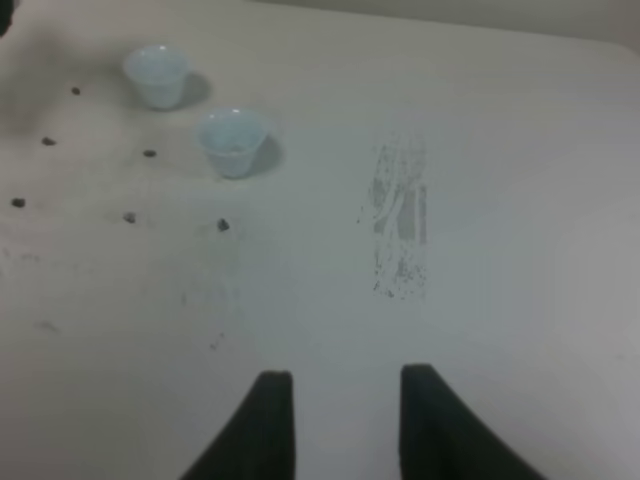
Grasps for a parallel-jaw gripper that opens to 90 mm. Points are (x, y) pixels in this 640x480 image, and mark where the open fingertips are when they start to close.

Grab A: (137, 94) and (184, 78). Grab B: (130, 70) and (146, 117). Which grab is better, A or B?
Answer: B

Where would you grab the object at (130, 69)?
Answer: [[119, 94], [203, 81]]

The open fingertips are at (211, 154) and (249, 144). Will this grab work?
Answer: No

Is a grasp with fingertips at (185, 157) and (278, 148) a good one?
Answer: Yes

